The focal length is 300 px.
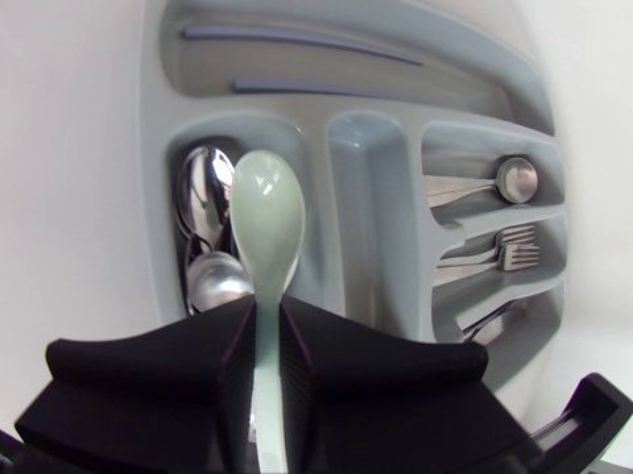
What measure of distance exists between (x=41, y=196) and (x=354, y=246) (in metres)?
0.17

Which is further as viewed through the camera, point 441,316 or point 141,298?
point 441,316

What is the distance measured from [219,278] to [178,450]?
3.21 inches

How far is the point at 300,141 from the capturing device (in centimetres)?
11.8

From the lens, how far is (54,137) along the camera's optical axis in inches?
3.97

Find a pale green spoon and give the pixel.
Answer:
[263,216]

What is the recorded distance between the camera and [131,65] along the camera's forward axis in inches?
4.58

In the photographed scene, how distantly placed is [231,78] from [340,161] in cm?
7.4

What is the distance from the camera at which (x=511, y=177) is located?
233 millimetres

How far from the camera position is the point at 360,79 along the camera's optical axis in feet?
0.58

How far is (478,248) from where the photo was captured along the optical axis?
0.22 metres

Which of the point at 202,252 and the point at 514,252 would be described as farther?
the point at 514,252

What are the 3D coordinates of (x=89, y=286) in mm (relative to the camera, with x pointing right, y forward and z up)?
(-108, 113, -26)

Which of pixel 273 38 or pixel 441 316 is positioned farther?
pixel 441 316

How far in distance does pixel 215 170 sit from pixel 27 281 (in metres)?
0.12

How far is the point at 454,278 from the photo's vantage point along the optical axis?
0.681 feet

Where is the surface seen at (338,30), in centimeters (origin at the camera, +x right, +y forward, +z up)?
(1.9, 16.4, 13.4)

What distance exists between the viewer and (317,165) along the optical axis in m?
0.12
